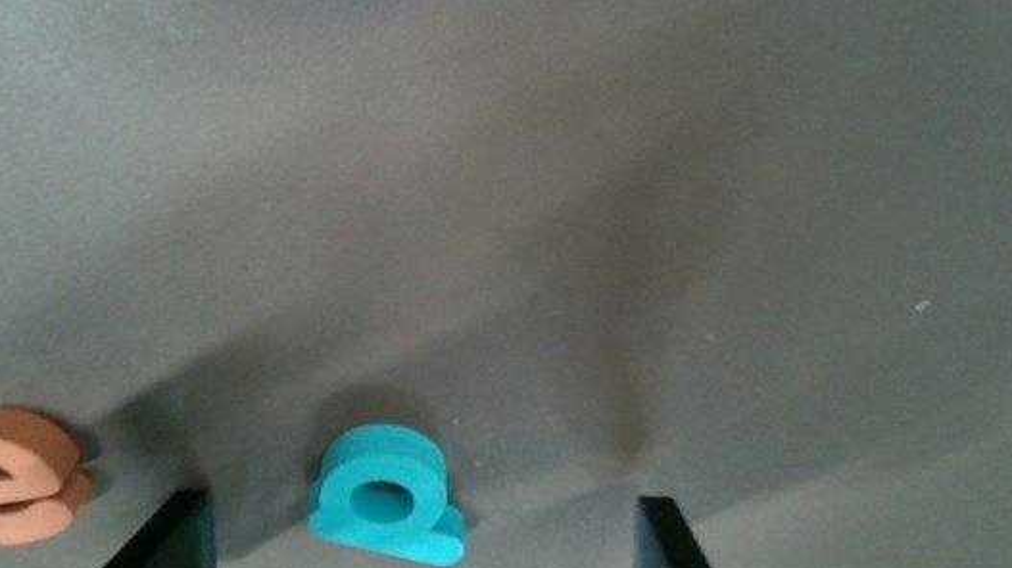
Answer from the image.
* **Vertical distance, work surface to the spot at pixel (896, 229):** 0.000 meters
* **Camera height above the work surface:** 0.111 meters
